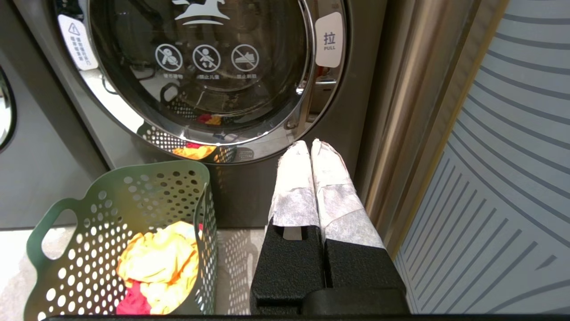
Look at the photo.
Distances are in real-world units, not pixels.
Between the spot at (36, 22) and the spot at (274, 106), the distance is 45 cm.
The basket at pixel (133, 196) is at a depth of 71 cm.
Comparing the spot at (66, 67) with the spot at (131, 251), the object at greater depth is the spot at (131, 251).
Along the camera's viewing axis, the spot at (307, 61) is 53 cm out.
